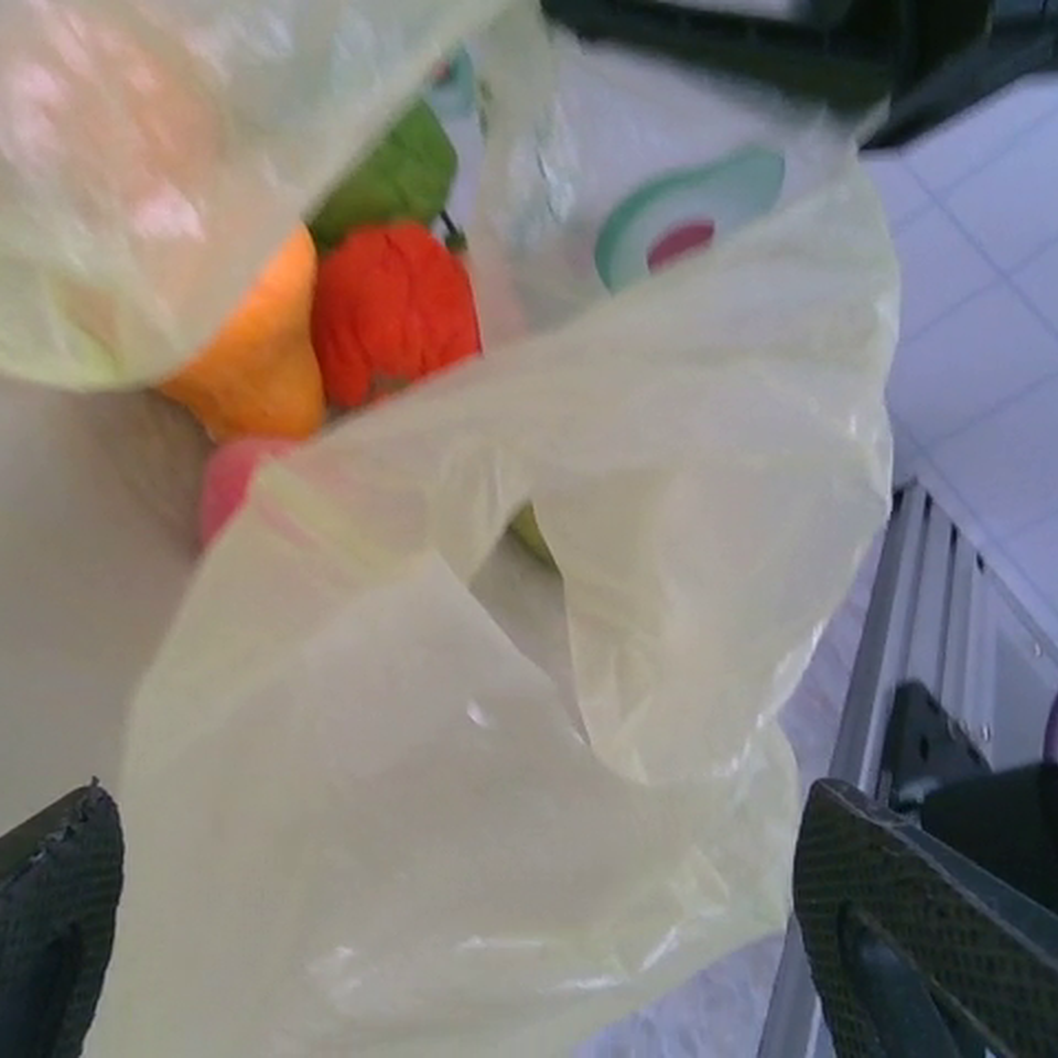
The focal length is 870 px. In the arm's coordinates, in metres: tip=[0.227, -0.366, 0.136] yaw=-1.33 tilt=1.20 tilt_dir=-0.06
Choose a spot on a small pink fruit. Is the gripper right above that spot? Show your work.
Small pink fruit: pixel (232, 468)
Spot straight below the gripper: (94, 980)
Offset right in the picture: about 0.002 m
Offset up in the picture: about 0.124 m
Picture right, in the arm's axes = (cos(yaw), sin(yaw)) = (cos(-1.33), sin(-1.33)) = (0.238, -0.971)
Picture up, in the arm's axes = (-sin(yaw), cos(yaw)) = (0.971, 0.238)
Move = offset right * picture right + offset up * picture up = 0.002 * (0.238, -0.971) + 0.124 * (0.971, 0.238) = (0.121, 0.028) m
Goal = tip + move = (0.227, -0.366) + (0.121, 0.028) = (0.348, -0.338) m
Length of the move = sqrt(0.121^2 + 0.028^2) = 0.124 m
Lined up (within 0.02 m)? 0.124 >= 0.02, so no
